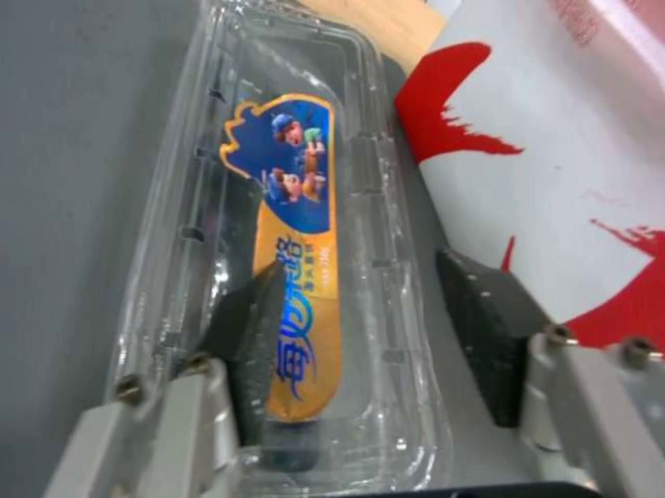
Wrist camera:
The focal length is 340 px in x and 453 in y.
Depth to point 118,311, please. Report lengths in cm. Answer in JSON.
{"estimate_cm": 13.6}
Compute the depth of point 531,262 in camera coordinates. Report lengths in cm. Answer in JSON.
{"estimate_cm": 24.1}
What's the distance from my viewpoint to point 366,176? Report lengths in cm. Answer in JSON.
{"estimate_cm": 27.6}
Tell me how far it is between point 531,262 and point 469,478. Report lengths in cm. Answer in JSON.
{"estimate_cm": 12.0}
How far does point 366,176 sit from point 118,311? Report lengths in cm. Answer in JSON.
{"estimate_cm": 19.1}
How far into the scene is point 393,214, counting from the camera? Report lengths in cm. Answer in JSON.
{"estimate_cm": 27.0}
